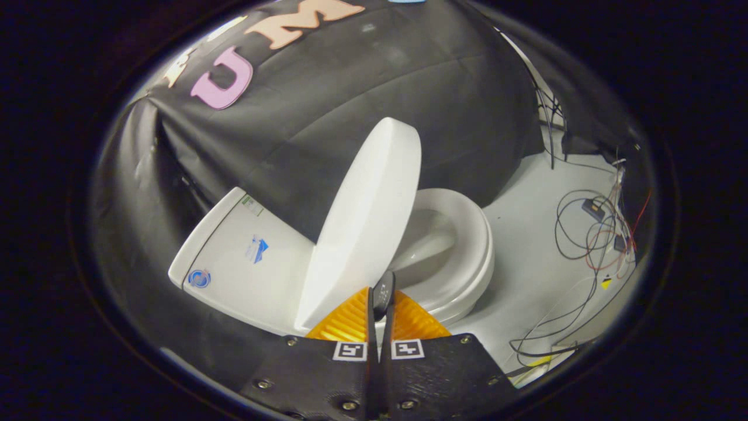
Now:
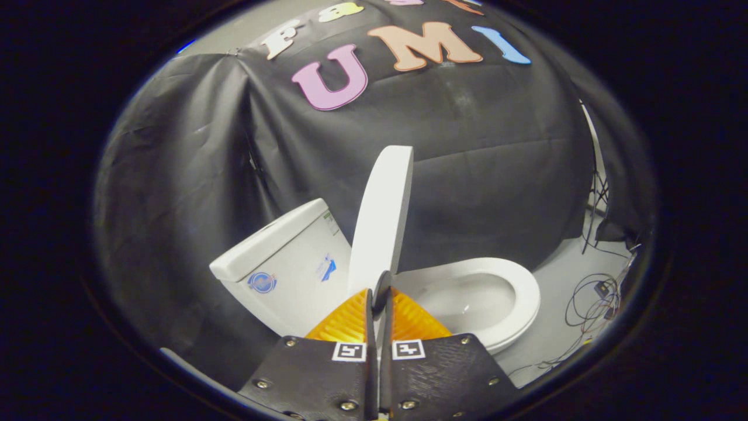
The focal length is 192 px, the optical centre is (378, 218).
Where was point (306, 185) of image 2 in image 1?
[236, 179]
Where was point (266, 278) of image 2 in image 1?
[201, 274]
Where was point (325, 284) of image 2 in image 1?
[259, 265]
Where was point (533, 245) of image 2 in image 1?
[486, 168]
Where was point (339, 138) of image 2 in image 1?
[245, 126]
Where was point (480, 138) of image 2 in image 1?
[377, 76]
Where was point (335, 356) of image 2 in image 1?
on the gripper
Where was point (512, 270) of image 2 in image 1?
[445, 199]
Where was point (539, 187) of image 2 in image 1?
[466, 107]
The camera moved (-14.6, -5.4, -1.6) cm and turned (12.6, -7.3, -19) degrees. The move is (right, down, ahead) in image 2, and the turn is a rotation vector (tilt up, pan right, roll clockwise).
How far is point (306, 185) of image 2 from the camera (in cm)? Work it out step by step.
In image 1: (236, 179)
Lens distortion: too large to triangulate
Depth: about 75.5 cm
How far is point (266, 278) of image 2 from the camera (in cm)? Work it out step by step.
In image 1: (201, 274)
Lens distortion: too large to triangulate
Depth: about 26.4 cm
